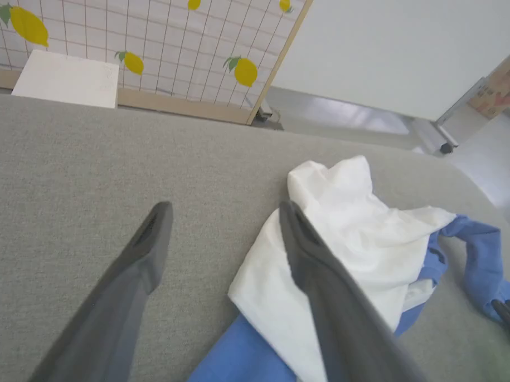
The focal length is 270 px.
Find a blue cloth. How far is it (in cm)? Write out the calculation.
Position in the image: (486, 287)
Edge pixels: (465, 290), (498, 229)
Apparent size = √((498 − 465)² + (290 − 229)²) = 69 px
Real size ≈ 8.6 cm
Distance from the camera = focal length × real size / apparent size = 270 × 8.6 / 69 = 33.7 cm
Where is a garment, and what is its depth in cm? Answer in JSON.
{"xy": [375, 235], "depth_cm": 30.6}
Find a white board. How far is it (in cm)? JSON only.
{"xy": [395, 56], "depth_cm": 110.3}
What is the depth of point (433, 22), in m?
1.00
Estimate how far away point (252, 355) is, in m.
0.20
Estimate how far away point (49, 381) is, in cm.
5.0
